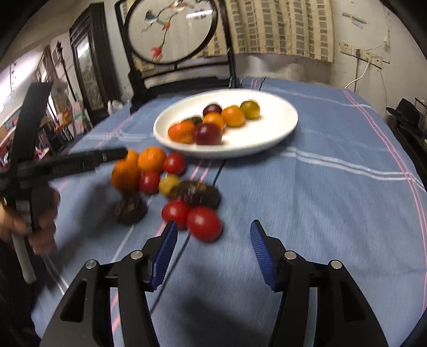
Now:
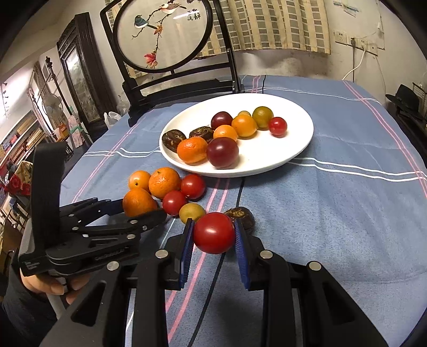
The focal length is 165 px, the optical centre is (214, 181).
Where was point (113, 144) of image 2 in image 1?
[111, 128]
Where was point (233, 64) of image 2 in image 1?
[232, 63]
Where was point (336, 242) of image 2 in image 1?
[309, 225]
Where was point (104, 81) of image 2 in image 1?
[111, 72]
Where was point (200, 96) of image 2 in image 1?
[199, 91]
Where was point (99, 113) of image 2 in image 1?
[103, 102]
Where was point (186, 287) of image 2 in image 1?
hidden
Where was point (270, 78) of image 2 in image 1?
[269, 80]
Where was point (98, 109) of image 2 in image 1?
[102, 98]
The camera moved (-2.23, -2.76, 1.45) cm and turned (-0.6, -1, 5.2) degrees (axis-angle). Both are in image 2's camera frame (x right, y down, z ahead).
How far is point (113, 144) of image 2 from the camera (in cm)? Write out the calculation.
Same point in image 1: (111, 128)
Lens distortion: too large to triangulate
Depth by eye ≈ 39.3 cm
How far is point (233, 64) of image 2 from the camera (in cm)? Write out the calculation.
Same point in image 1: (232, 63)
Lens distortion: too large to triangulate
Depth by eye ≈ 32.5 cm
